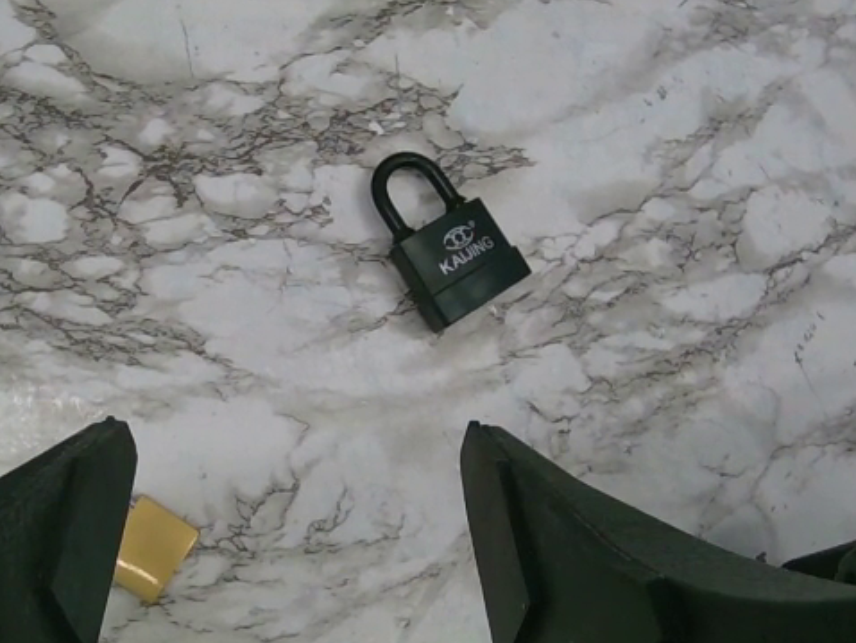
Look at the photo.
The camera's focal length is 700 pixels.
<question>What's the actual width across the black padlock at column 459, row 262? Answer in a sentence.</question>
<answer>To fit around the black padlock at column 459, row 262, the fingers should spread 5.5cm.</answer>
<question>What would a ruler say the black padlock at column 459, row 262 is, lengthwise? Answer in a sentence.</question>
<answer>The span of the black padlock at column 459, row 262 along its longest direction is 8.7cm.</answer>
<question>Work out how far the black padlock at column 459, row 262 is from the camera's viewpoint. Answer in a sentence.</question>
<answer>The photo places the black padlock at column 459, row 262 at a depth of 33.9cm.</answer>
